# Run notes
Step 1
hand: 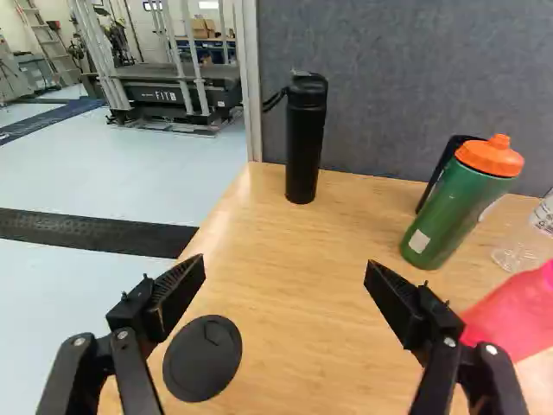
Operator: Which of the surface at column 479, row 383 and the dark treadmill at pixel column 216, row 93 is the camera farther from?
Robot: dark treadmill at pixel column 216, row 93
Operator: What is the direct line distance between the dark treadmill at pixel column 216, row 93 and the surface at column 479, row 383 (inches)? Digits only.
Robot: 111.6
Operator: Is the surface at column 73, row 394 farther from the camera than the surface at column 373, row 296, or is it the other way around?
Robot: surface at column 373, row 296
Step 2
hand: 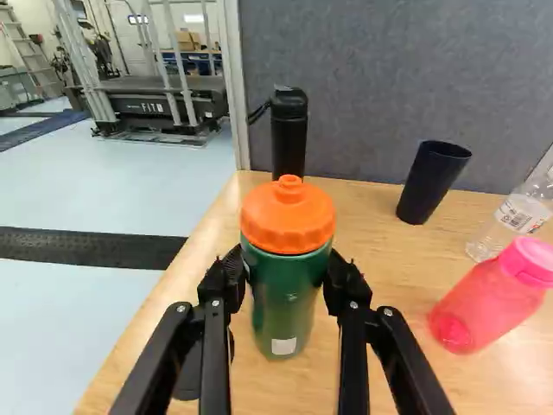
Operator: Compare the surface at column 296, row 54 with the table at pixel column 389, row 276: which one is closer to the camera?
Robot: table at pixel column 389, row 276
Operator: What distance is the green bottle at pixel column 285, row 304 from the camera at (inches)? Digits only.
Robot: 6.1
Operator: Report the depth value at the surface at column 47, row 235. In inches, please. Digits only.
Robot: 54.0
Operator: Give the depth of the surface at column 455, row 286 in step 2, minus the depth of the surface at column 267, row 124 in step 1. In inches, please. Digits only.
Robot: -12.4
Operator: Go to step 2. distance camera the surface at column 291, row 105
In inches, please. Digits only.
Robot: 14.2
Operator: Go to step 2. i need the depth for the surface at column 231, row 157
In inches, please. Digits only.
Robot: 93.9
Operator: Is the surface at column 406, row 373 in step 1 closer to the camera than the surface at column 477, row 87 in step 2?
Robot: yes
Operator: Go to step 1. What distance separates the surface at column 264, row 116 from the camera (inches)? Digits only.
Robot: 22.4
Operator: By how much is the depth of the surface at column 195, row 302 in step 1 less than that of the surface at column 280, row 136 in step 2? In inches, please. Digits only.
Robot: 3.8
